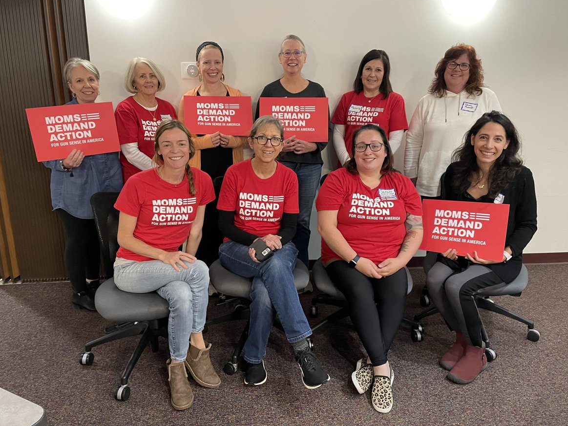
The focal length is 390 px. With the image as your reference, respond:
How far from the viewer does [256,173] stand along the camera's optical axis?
7.57 feet

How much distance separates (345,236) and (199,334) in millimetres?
970

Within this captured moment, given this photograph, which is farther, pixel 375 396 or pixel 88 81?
pixel 88 81

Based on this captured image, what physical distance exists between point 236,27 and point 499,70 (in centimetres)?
226

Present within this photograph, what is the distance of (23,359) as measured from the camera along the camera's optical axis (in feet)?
7.56

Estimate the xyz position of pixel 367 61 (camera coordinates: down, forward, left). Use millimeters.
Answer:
(-1127, 2912, -621)

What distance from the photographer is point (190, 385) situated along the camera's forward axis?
82.3 inches

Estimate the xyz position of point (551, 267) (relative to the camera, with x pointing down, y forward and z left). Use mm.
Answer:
(518, 3717, -2543)

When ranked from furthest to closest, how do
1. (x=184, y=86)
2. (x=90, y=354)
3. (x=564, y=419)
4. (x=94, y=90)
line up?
1. (x=184, y=86)
2. (x=94, y=90)
3. (x=90, y=354)
4. (x=564, y=419)

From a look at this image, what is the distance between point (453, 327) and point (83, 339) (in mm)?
2281

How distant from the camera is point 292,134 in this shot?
2.82m

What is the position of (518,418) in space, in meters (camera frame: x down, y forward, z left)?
(0.98, 1.87, -1.12)

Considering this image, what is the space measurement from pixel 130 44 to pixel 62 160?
1067 millimetres

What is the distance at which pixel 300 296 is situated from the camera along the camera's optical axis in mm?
3166

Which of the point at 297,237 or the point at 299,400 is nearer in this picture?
the point at 299,400

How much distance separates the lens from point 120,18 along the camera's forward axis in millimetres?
2961

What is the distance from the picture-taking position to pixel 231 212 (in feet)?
7.56

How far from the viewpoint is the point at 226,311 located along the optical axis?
2.90m

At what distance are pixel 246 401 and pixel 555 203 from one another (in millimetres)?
3434

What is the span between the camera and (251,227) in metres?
2.30

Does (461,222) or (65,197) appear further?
(65,197)

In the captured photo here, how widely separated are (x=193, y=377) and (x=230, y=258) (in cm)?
66

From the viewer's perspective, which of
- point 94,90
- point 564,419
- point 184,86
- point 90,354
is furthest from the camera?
point 184,86
